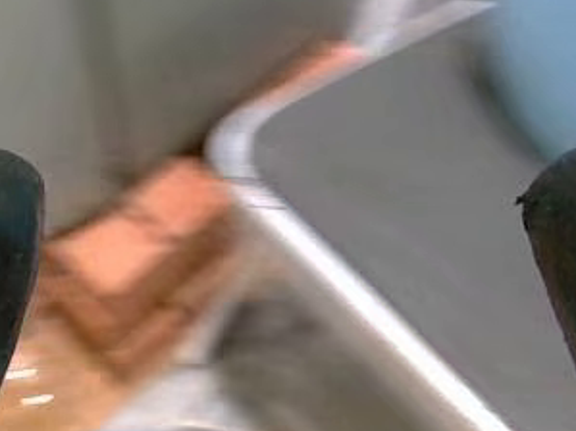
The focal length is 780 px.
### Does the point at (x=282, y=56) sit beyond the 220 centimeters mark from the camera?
No.

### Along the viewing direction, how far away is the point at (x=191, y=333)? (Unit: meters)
0.944 meters.

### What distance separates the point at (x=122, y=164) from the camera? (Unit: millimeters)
834 millimeters.

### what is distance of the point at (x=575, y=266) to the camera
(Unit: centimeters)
9.4 centimeters.

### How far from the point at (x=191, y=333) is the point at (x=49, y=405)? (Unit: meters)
0.182 meters.

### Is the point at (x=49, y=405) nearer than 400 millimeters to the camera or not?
No.

